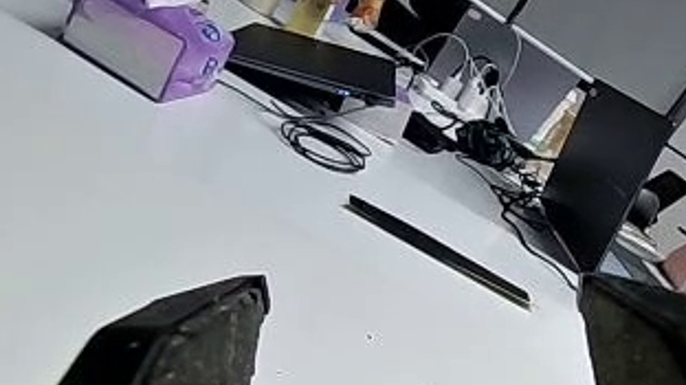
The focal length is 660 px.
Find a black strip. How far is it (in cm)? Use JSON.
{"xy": [438, 249], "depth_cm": 65.4}
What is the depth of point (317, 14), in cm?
111.0
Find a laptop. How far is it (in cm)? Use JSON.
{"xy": [603, 177], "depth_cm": 94.2}
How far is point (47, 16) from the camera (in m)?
0.568
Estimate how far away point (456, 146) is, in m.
1.128
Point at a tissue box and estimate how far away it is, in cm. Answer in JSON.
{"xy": [146, 42], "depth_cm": 53.0}
